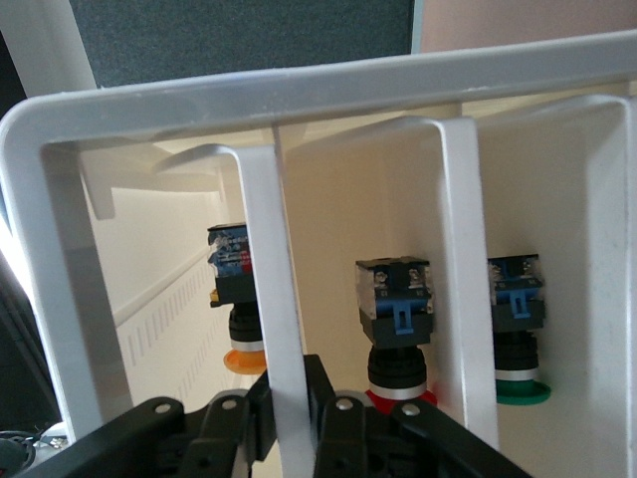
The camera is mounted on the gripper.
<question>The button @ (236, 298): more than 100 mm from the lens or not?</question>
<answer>Yes.</answer>
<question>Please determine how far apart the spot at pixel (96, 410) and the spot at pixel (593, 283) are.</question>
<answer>Roughly 197 mm.</answer>
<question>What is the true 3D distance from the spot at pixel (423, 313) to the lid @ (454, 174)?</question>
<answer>This photo doesn't show any lid.</answer>
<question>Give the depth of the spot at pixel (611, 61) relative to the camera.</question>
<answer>Roughly 121 mm.</answer>
